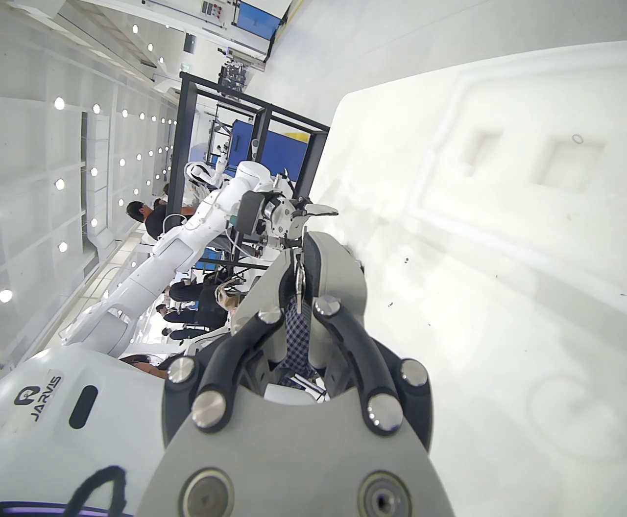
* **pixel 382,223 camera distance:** 45.9 cm
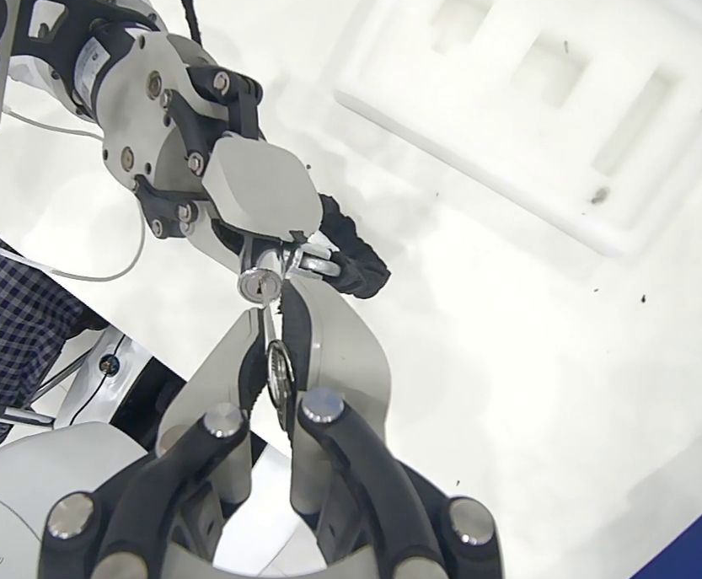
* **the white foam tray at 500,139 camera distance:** 38.1 cm
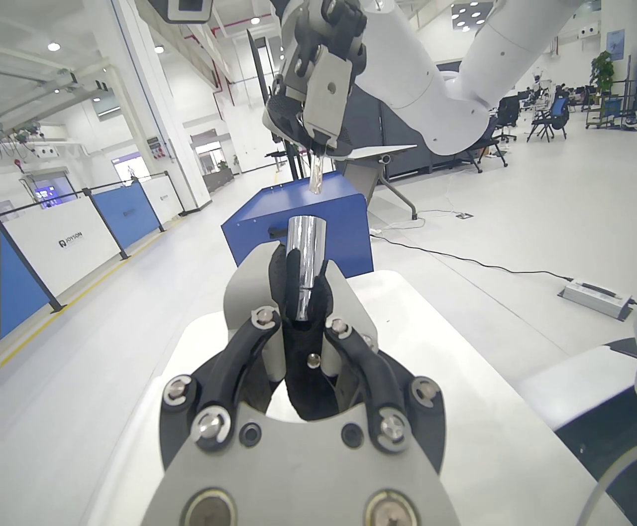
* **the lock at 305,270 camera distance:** 11.0 cm
